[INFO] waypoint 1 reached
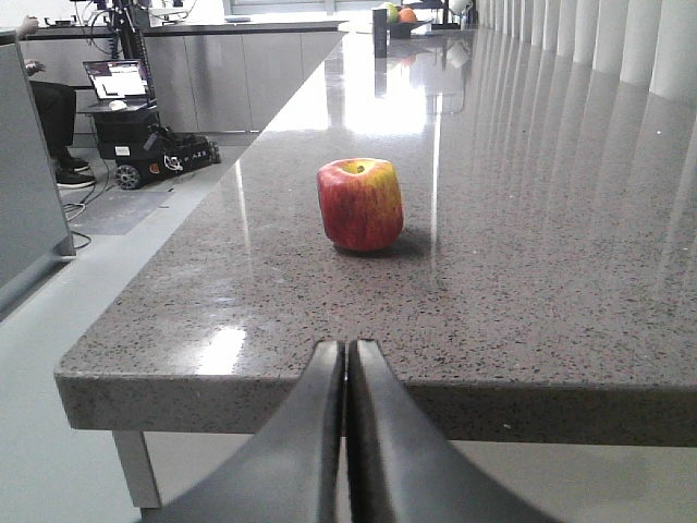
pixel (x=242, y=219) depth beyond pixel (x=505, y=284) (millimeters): 127
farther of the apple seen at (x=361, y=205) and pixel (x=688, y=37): pixel (x=688, y=37)
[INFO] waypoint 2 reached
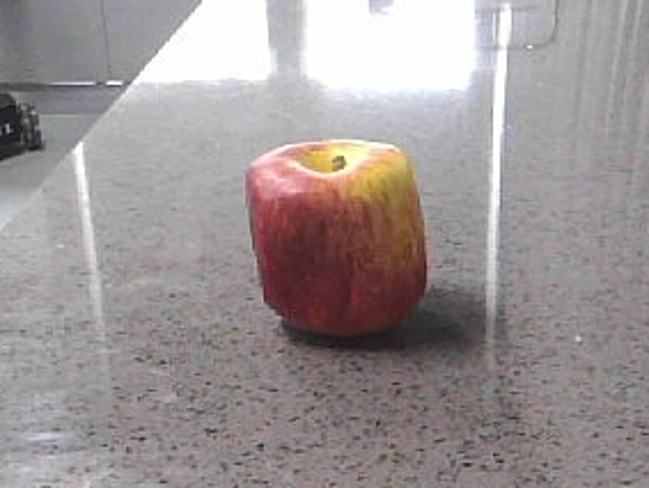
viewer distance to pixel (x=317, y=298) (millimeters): 399
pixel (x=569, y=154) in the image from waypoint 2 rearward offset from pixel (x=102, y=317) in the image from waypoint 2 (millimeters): 183
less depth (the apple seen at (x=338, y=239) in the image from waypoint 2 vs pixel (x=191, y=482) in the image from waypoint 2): pixel (x=191, y=482) in the image from waypoint 2
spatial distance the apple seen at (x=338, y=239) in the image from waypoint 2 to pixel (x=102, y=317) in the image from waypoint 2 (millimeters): 108
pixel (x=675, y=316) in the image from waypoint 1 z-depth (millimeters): 320
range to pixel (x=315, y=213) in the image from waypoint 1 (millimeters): 495
